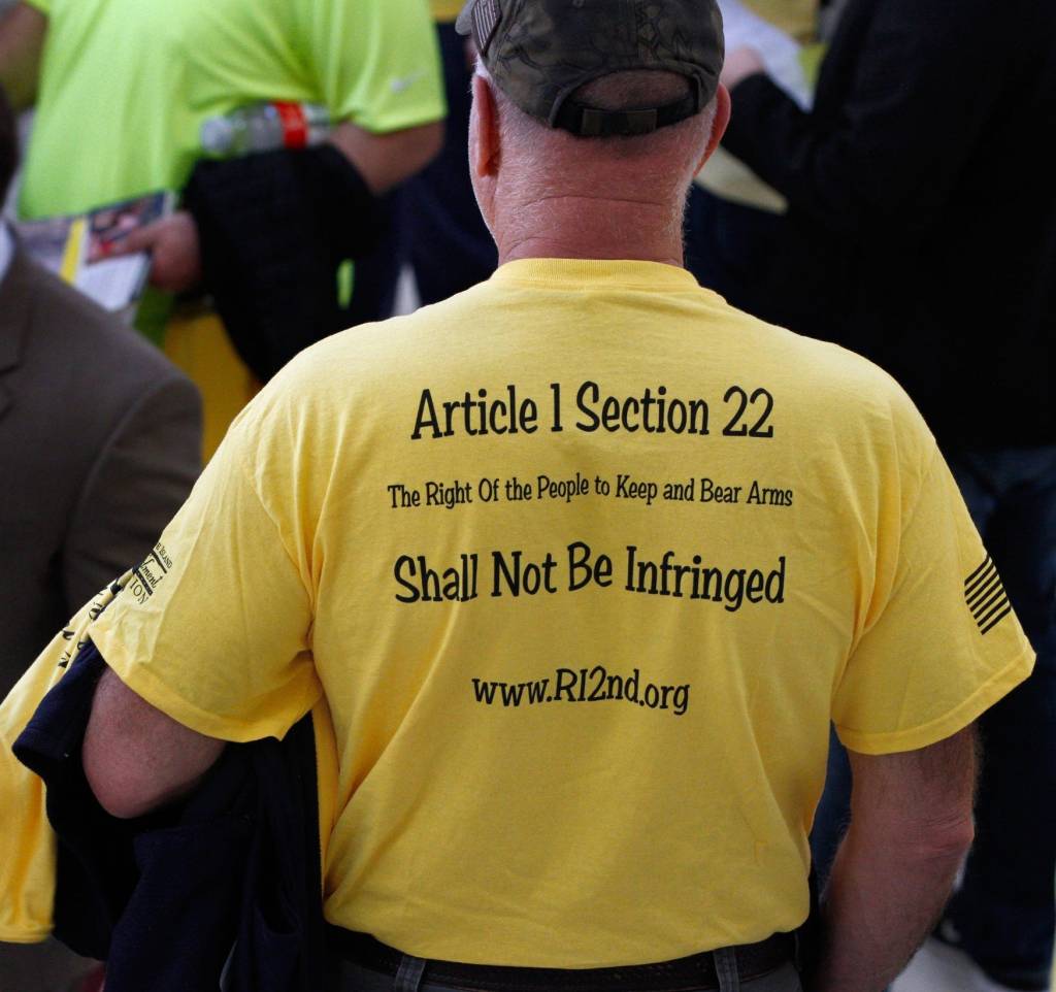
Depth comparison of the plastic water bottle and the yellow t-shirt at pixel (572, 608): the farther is the plastic water bottle.
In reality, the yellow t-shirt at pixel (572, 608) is 0.75 m wide.
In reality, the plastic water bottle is 0.06 m wide.
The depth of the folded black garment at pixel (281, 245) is 2.90 m.
